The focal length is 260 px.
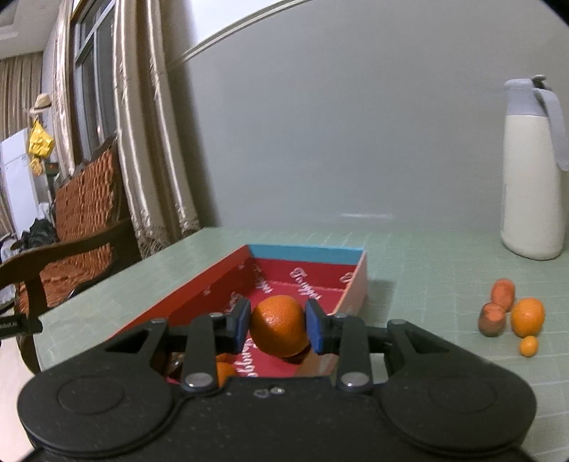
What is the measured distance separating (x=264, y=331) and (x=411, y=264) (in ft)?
0.964

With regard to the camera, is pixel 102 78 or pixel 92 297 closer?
pixel 92 297

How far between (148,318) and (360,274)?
0.705ft

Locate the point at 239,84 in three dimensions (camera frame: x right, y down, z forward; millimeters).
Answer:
(-94, -392, 572)

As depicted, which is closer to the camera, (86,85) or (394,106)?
(394,106)

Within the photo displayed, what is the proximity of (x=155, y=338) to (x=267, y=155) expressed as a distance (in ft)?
1.909

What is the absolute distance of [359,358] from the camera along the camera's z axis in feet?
0.218

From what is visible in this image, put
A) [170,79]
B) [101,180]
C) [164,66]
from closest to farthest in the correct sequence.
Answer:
[164,66] → [170,79] → [101,180]

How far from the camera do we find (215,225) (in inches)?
31.00

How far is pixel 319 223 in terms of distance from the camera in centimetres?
59.3

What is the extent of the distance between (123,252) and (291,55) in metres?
0.775

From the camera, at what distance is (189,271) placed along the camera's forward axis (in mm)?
453

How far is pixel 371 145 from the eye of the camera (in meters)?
0.467

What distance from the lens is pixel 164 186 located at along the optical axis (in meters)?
0.722

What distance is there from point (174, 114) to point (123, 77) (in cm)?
21.5

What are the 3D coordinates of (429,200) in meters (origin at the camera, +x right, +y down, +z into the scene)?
(0.286, -0.078, 0.439)

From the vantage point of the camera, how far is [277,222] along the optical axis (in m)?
0.657

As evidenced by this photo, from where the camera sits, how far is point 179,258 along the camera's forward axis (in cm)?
52.4

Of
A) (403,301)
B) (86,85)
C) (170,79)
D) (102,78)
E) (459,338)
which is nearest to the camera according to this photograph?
(459,338)

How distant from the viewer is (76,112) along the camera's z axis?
1410 mm

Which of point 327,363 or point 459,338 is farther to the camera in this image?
point 459,338

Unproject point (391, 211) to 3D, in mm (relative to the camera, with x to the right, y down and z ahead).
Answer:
(225, -59, 490)

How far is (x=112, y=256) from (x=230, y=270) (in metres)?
0.692
